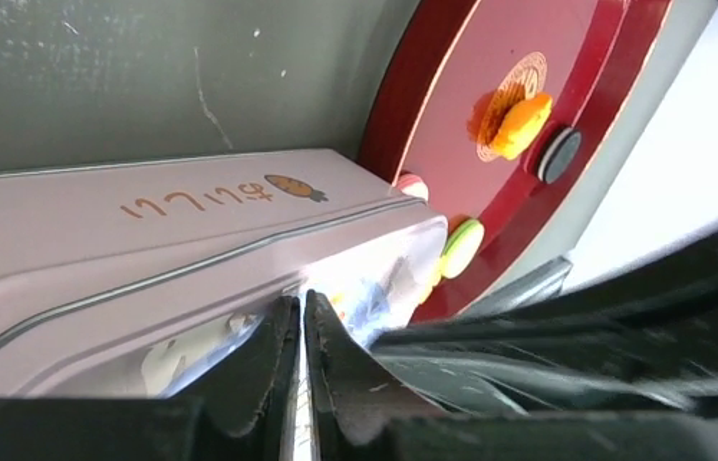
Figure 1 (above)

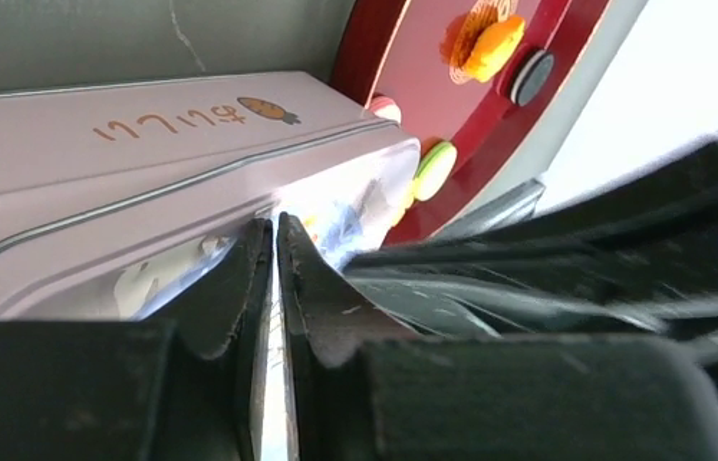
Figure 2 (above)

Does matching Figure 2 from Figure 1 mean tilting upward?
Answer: No.
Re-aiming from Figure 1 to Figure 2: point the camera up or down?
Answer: Down.
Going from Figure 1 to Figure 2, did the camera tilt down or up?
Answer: Down.
